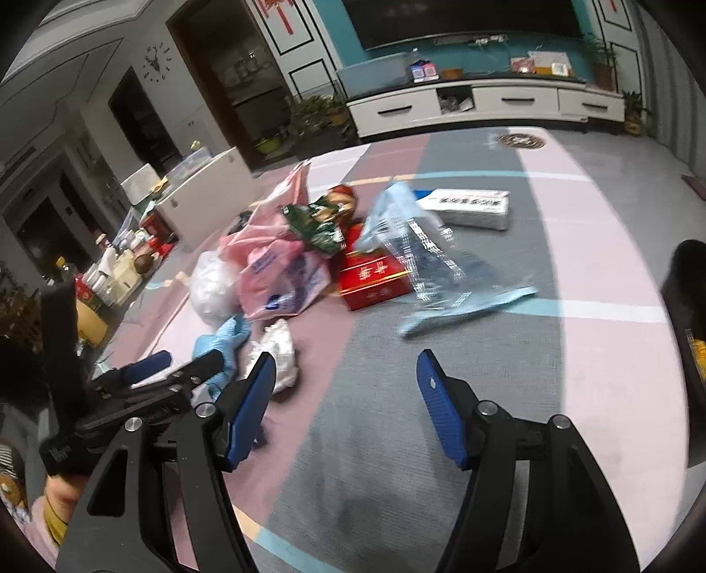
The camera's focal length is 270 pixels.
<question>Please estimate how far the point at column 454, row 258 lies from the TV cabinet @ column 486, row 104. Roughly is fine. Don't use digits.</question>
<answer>One hundred ninety-two centimetres</answer>
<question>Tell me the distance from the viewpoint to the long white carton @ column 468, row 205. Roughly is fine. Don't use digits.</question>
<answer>Twenty-three centimetres</answer>
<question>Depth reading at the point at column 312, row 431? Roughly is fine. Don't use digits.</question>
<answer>Sixteen centimetres</answer>
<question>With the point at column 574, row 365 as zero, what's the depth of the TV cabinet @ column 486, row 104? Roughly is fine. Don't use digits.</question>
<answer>One hundred twenty-six centimetres</answer>
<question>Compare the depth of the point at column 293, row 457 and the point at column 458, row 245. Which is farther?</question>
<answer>The point at column 458, row 245</answer>
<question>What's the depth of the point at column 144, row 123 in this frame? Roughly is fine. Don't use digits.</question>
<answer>Two hundred seventy-eight centimetres</answer>
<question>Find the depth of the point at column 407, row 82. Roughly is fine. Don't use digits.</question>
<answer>One hundred fifty-three centimetres</answer>
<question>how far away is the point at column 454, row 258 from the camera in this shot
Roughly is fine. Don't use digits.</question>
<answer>Twenty centimetres</answer>
